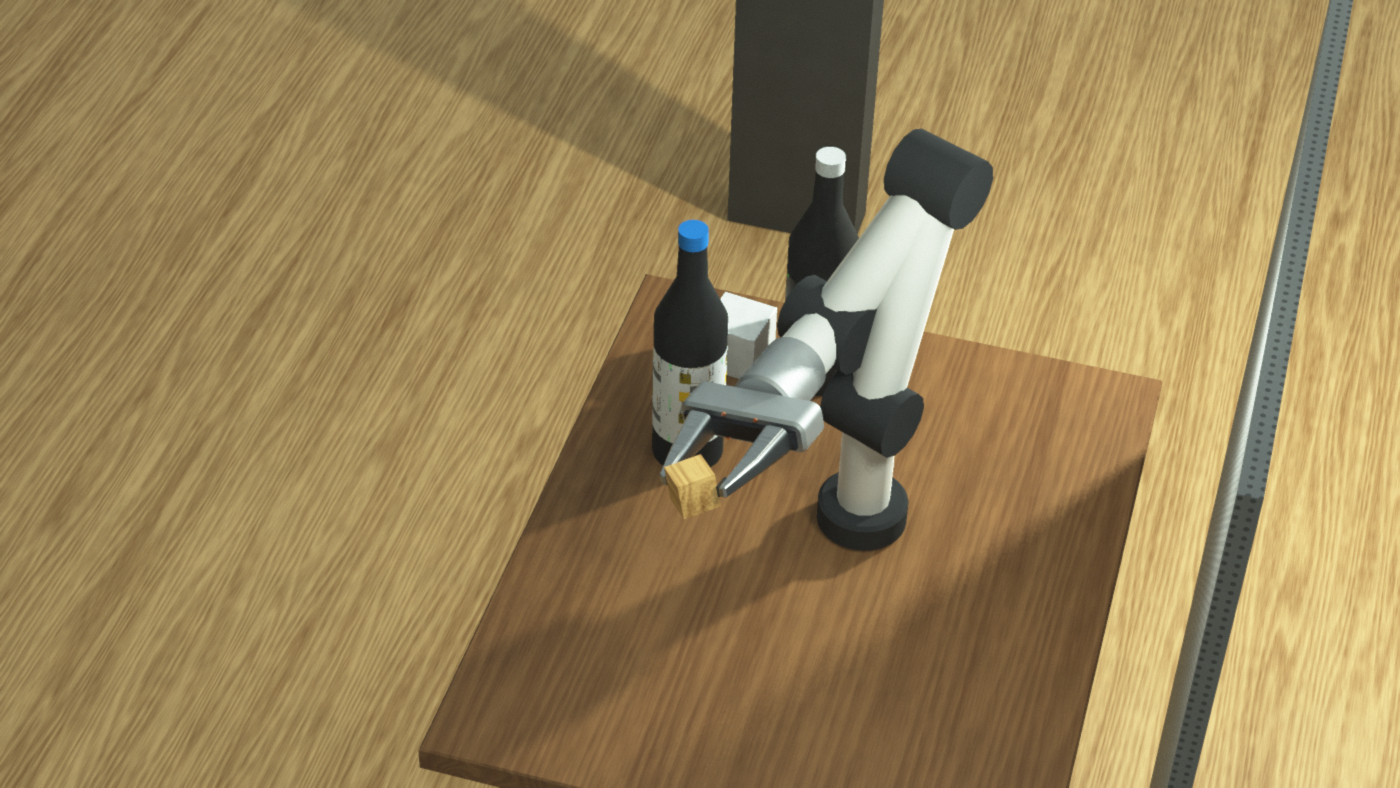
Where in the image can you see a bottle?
(687, 342)

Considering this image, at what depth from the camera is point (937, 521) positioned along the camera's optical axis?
8.648ft

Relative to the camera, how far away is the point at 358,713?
3.51 m

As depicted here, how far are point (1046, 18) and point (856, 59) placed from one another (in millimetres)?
885

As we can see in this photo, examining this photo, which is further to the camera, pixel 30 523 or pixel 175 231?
pixel 175 231

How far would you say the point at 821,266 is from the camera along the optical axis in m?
2.65

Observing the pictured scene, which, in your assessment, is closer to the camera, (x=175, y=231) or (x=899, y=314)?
(x=899, y=314)

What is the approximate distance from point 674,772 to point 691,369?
427mm

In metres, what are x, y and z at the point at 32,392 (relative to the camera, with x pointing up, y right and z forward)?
(0.002, -1.046, 3.973)

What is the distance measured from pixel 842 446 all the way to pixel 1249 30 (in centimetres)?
250.4

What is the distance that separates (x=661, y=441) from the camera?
2.67 meters

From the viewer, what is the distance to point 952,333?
4125 mm

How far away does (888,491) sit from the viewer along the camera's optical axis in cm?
258.6

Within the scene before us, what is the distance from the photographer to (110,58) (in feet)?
15.18

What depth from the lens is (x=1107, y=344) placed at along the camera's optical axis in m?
4.11

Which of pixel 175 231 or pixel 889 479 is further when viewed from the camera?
pixel 175 231

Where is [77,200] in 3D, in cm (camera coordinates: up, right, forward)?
(33.0, -106.2, 432.5)

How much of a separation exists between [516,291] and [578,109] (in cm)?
51.0
